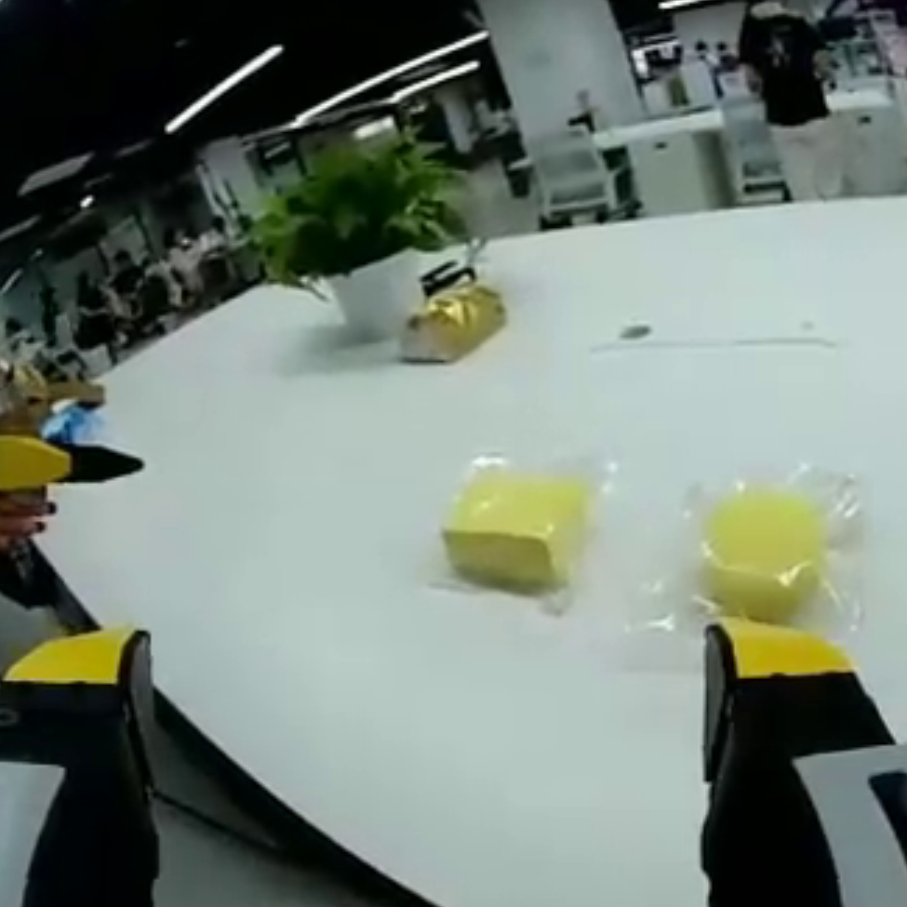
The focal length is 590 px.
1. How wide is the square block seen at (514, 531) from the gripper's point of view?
Around 9.5 cm across.
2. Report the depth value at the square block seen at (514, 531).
Its depth is about 36.5 cm.
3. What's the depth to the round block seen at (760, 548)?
27.4 cm.
